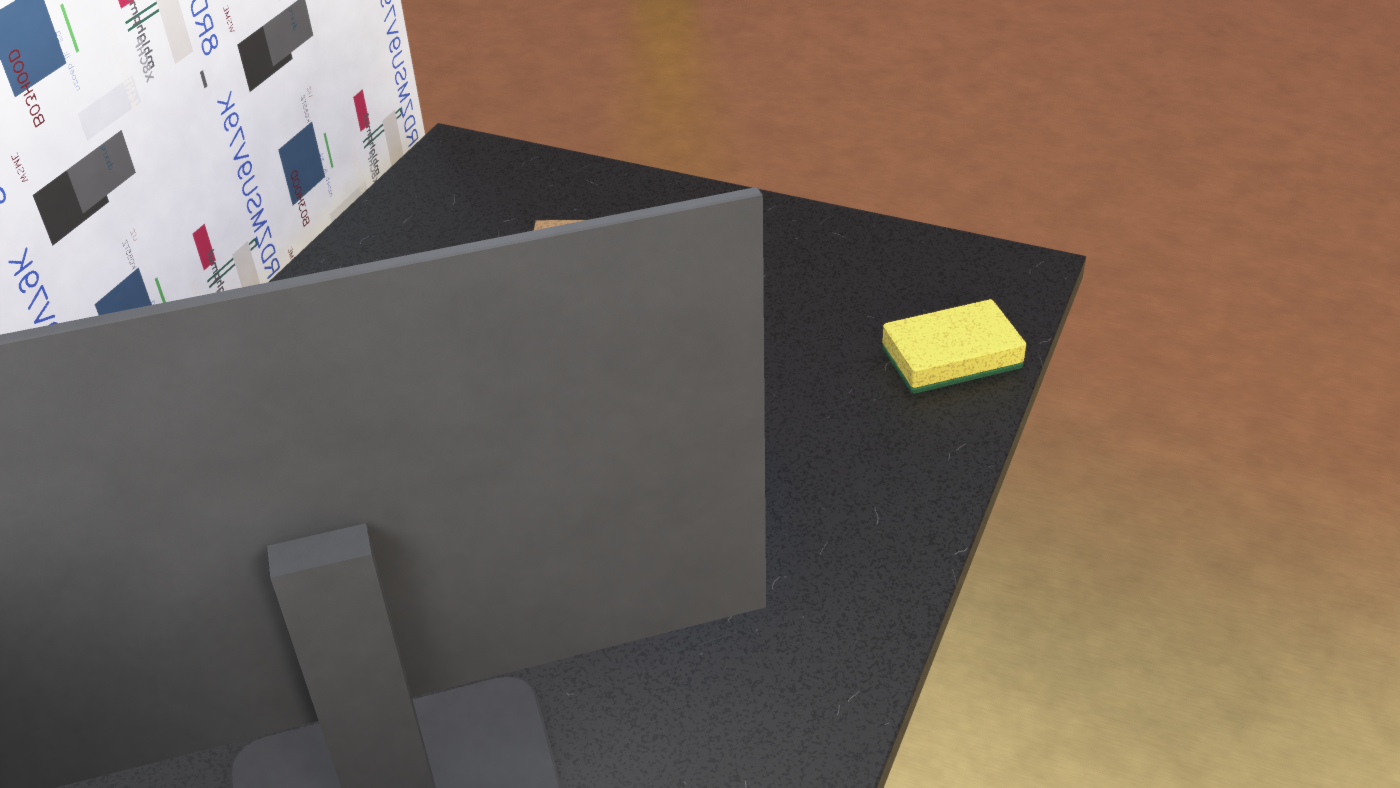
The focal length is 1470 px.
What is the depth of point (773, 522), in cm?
120.5
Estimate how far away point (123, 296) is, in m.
1.34
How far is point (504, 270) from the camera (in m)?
0.75
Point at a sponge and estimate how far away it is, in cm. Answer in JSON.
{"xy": [953, 346], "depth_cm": 132.2}
